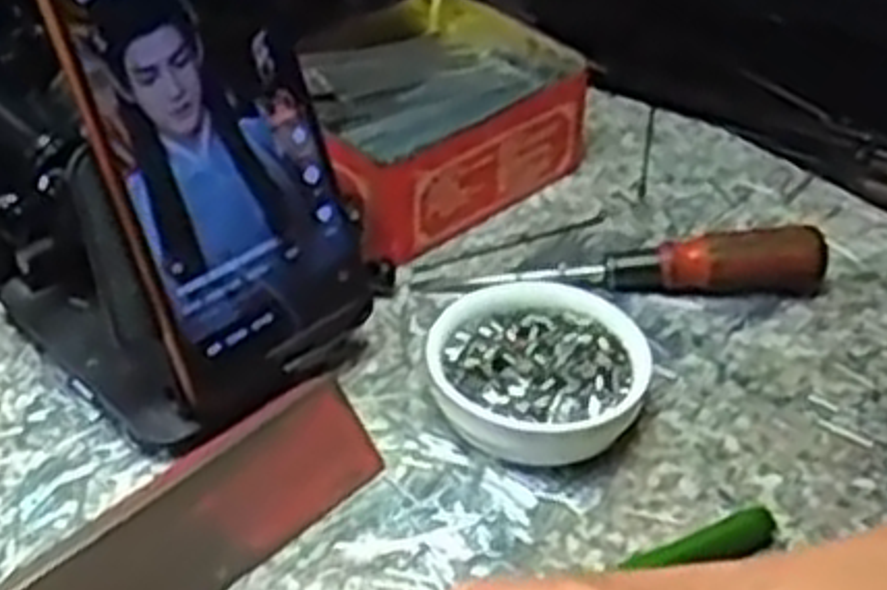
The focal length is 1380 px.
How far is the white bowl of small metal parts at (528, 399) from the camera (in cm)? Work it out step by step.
Edge pixels: (425, 368), (653, 368)
Physical span ≈ 7.6 cm
Apparent span = 653 - 425 = 228 px
Depth = focal length · physical span / apparent span = 1380 · 7.6 / 228 = 46.0 cm
